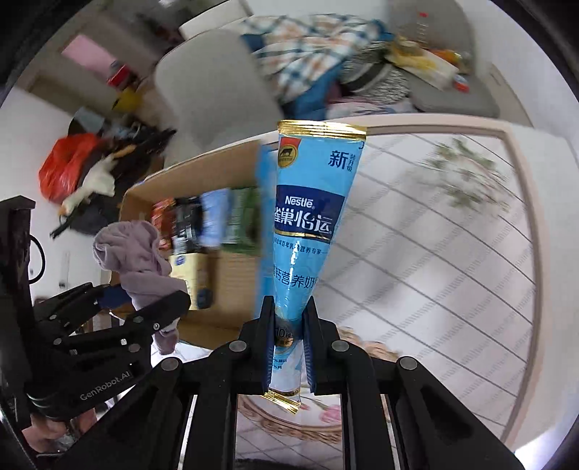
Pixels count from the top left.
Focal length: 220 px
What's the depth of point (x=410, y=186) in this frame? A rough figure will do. 11 inches
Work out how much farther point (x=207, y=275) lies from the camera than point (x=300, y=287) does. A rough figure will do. 10 inches
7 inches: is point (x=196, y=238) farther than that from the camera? Yes
